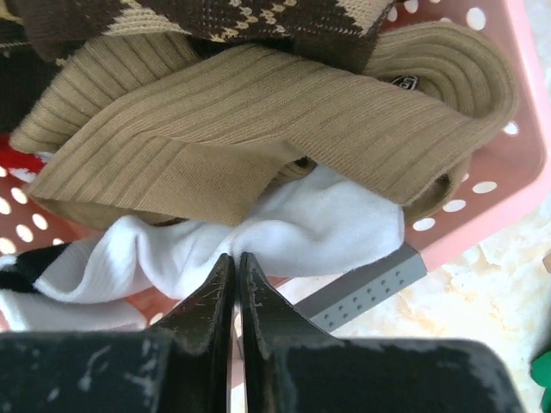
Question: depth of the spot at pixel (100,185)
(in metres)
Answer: 0.145 metres.

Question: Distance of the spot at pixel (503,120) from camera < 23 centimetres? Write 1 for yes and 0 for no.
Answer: 1

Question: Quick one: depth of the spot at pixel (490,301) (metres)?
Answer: 0.269 metres.

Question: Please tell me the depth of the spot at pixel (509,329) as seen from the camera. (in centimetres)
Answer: 27.9 centimetres.

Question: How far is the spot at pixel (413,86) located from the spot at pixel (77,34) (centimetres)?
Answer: 11.3 centimetres.

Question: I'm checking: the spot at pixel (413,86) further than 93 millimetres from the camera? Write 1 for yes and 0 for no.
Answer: 1

